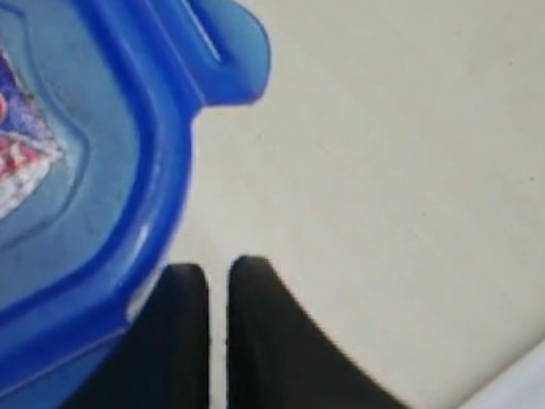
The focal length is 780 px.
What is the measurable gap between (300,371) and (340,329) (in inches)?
9.15

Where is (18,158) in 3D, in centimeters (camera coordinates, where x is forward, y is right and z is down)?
(12.9, -4.3, -0.8)

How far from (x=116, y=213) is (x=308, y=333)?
47 millimetres

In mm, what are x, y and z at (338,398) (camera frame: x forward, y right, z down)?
(79, 6, 19)

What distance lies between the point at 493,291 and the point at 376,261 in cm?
4.6

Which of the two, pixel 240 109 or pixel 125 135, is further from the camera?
pixel 240 109

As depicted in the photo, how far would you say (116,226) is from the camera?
0.126 meters

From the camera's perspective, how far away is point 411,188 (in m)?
0.332

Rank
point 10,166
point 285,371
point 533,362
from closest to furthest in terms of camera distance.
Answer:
point 285,371
point 10,166
point 533,362

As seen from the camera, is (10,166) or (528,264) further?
(528,264)

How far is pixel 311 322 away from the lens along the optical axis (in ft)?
0.307

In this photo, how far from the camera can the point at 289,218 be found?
12.67 inches

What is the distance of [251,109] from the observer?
1.087 ft

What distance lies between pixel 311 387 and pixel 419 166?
264 millimetres

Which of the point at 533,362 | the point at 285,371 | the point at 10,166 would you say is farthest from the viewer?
the point at 533,362

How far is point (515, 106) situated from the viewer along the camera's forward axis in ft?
1.143

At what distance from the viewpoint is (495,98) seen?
348mm

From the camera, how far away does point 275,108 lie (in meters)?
0.333

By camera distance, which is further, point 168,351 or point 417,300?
point 417,300

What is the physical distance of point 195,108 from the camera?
0.438 feet

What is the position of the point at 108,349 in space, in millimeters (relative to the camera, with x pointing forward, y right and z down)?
(126, -27, 23)

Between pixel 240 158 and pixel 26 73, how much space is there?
0.639 ft

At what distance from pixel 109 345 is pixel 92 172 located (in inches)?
1.11
